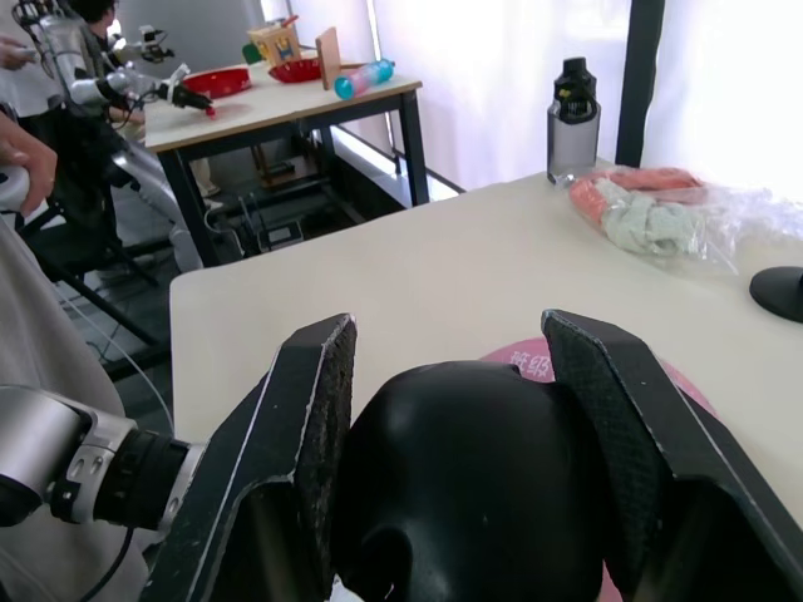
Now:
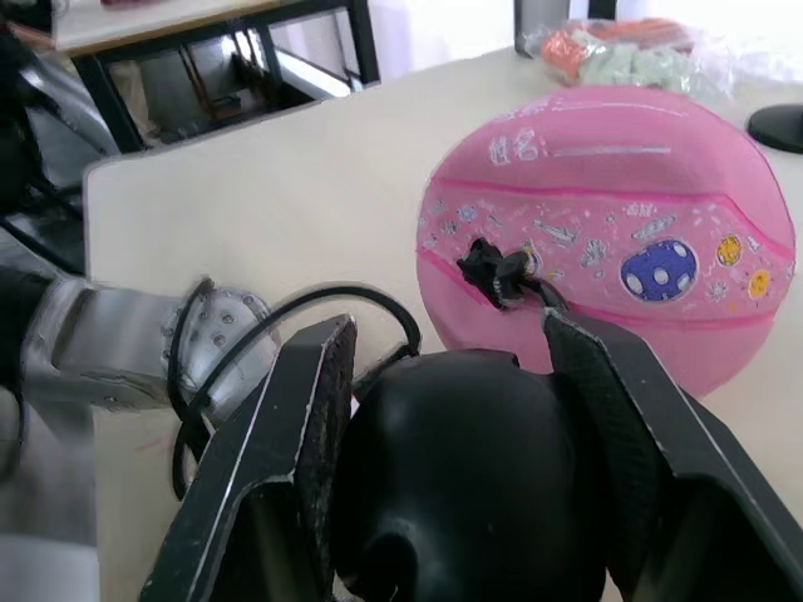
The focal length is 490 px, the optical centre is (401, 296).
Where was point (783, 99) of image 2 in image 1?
[785, 258]
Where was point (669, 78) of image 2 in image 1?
[679, 237]
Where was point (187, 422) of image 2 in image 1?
hidden
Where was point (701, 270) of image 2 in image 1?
hidden
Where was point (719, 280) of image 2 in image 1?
hidden
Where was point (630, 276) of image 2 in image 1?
hidden
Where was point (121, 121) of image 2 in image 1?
[192, 204]
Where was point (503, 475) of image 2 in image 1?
on the gripper
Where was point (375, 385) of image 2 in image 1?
on the gripper
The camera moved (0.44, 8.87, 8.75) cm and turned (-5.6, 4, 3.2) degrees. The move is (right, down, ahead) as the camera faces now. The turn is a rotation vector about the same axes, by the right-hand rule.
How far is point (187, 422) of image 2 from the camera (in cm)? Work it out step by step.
Same point in image 1: hidden, so can't triangulate
Estimated depth ≈ 21.5 cm
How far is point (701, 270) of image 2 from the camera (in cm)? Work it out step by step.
Same point in image 1: hidden, so can't triangulate
Estimated depth ≈ 19.6 cm
